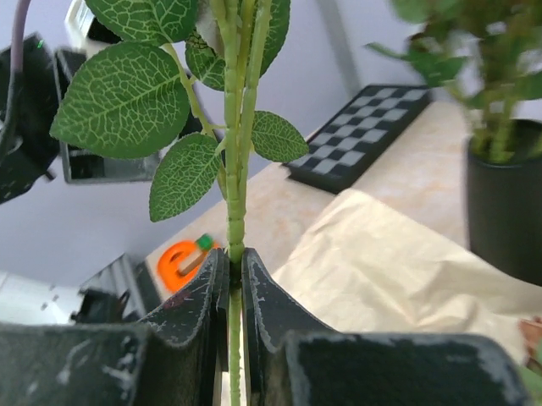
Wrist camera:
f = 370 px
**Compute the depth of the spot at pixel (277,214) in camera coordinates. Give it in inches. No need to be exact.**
roughly 29 inches

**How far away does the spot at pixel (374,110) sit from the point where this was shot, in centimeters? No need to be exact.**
roughly 80 centimeters

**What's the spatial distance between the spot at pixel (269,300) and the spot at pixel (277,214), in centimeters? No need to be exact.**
roughly 66 centimeters

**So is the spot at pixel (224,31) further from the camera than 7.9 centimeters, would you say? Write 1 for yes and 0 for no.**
1

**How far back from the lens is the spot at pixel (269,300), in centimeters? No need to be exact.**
roughly 9 centimeters

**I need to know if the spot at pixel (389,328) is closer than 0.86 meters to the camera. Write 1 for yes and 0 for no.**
1

